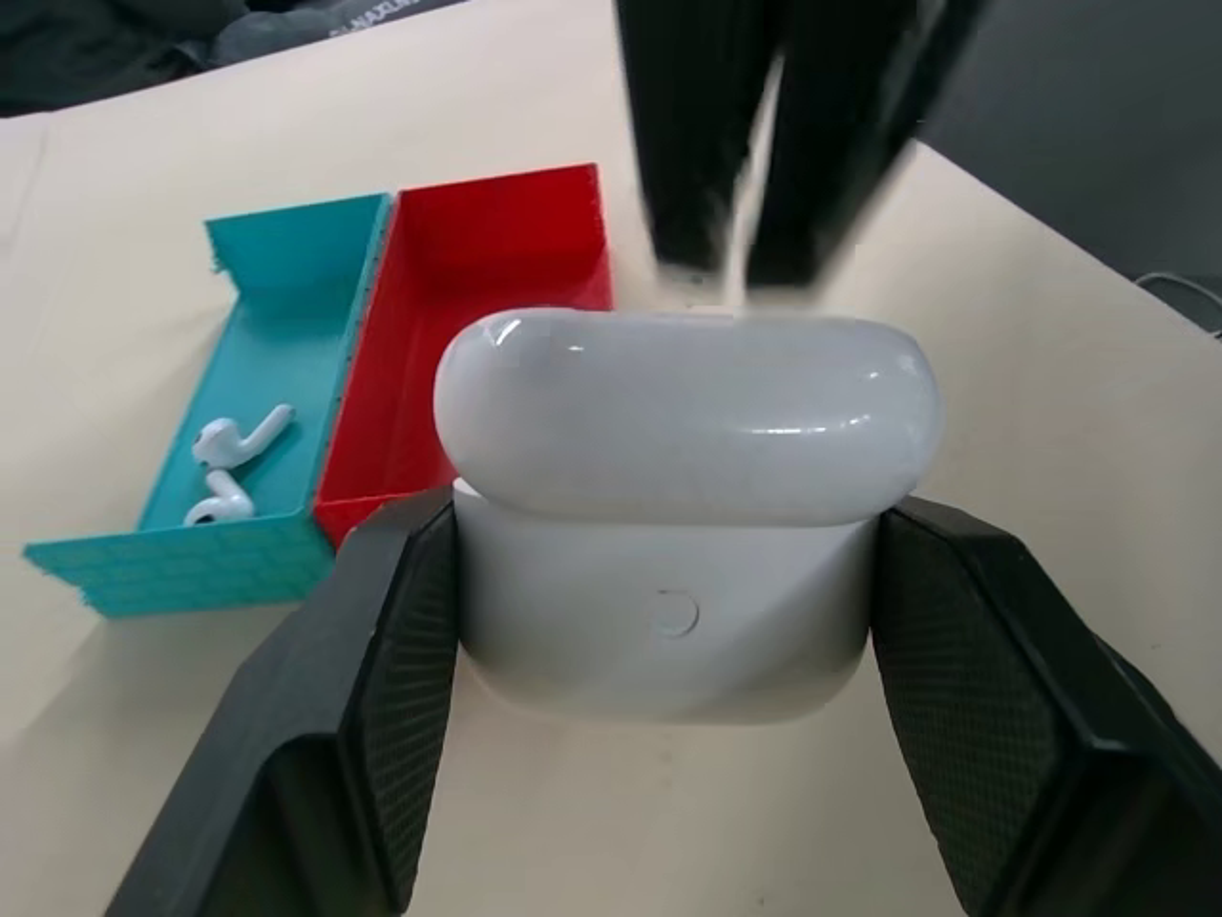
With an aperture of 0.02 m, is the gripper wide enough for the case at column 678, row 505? no
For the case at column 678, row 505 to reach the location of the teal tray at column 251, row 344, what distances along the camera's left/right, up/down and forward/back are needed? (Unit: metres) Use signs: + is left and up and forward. 0.176, 0.059, 0.275
